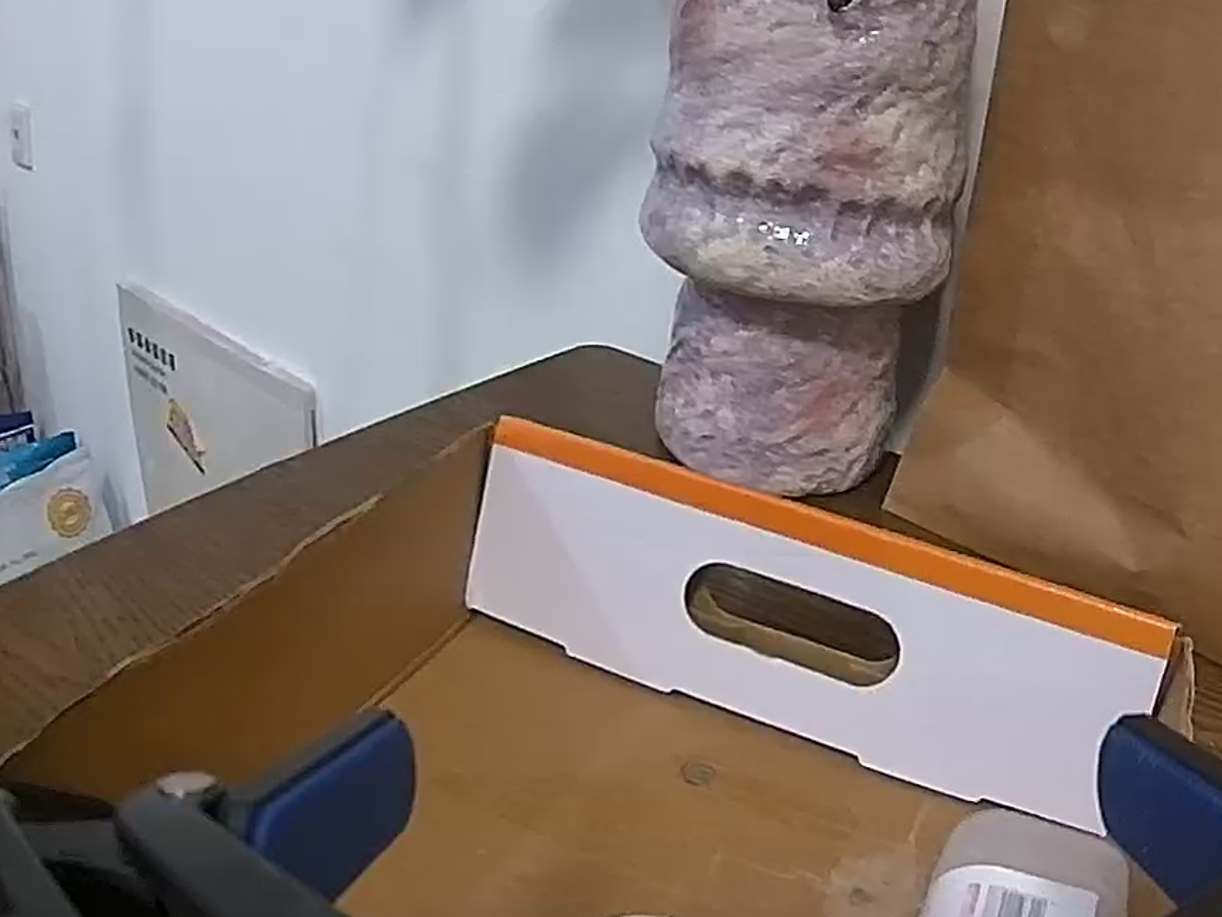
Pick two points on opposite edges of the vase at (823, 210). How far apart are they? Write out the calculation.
Real size ≈ 12.7 cm
Edge pixels: (650, 185), (953, 230)
Size in pixels = √((953 − 650)² + (230 − 185)²) = 306 px
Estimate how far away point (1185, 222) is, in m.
0.366
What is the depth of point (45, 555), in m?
1.164
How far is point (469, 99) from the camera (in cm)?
64.7
